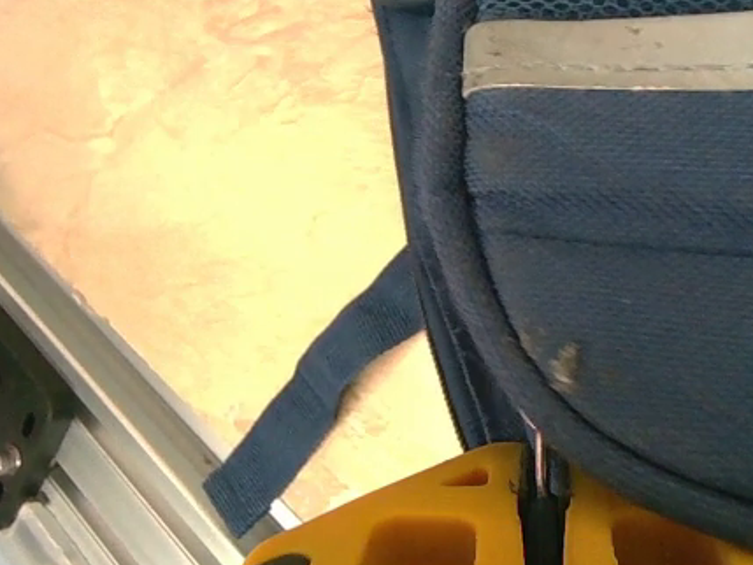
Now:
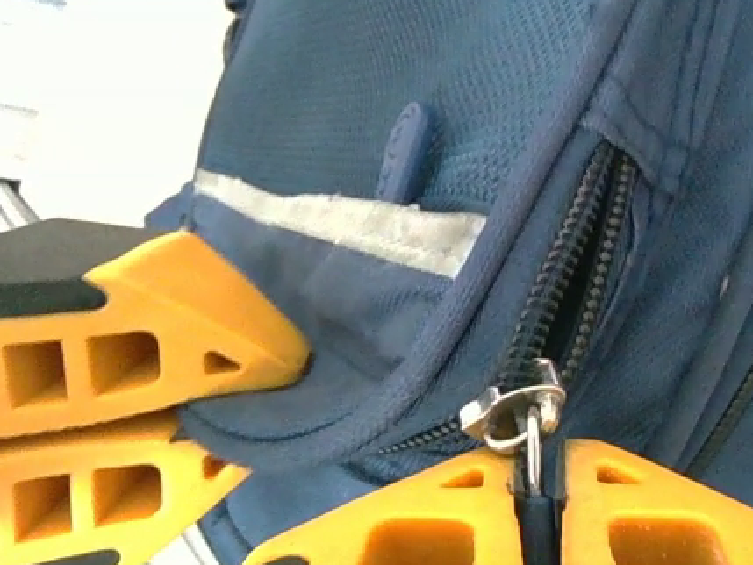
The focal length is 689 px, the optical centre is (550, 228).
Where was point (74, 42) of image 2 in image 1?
out of view
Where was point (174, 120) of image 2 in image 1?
out of view
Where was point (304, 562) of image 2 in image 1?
on the gripper
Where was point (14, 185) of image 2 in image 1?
out of view
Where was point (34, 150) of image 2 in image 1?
out of view
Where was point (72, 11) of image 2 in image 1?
out of view
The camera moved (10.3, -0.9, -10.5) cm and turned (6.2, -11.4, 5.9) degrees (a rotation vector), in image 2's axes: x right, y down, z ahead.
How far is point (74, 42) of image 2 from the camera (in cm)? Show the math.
In image 1: out of view, so can't triangulate
Estimated depth ≈ 56.0 cm
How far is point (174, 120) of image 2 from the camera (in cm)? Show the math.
In image 1: out of view, so can't triangulate
Estimated depth ≈ 44.0 cm
